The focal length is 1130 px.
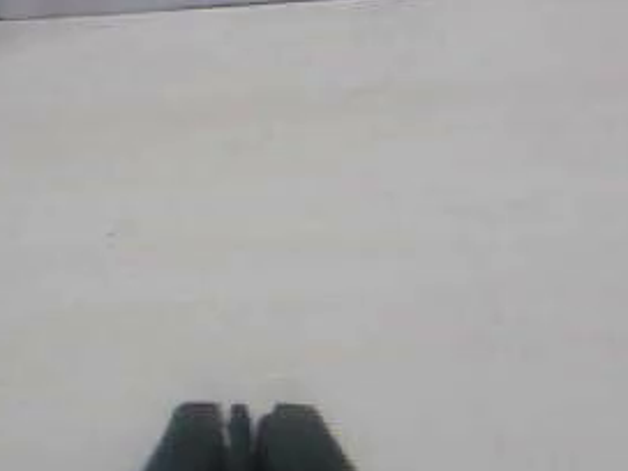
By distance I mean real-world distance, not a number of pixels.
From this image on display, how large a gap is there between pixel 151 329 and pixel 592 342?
0.536ft

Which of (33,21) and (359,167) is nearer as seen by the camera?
(359,167)

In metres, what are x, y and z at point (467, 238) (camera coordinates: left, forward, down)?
(-0.062, 0.466, 0.001)

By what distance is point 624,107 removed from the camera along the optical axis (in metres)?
0.54

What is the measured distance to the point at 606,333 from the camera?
16.16 inches

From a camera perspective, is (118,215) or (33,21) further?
(33,21)

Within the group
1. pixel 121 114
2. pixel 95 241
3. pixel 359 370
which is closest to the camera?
pixel 359 370

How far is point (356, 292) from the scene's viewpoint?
0.44 meters

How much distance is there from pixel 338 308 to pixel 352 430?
2.23 inches

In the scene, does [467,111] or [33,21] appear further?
[33,21]

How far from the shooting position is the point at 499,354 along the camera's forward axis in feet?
1.33

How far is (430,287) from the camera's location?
1.447 feet

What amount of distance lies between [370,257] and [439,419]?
3.89 inches

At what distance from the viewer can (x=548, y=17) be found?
2.064 ft

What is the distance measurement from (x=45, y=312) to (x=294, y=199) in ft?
0.40

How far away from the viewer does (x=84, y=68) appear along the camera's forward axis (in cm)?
62.2

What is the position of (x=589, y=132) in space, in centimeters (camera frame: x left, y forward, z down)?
(-12.6, 52.6, -4.7)

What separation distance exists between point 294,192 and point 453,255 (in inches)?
3.38

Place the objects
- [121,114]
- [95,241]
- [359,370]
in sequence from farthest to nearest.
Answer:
[121,114]
[95,241]
[359,370]

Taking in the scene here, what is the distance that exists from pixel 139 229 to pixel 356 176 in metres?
0.10

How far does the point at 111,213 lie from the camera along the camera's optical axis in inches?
19.91

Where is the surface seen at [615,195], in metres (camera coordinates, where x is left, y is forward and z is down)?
(-0.126, 0.484, -0.017)

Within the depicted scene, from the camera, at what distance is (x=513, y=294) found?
1.422 feet
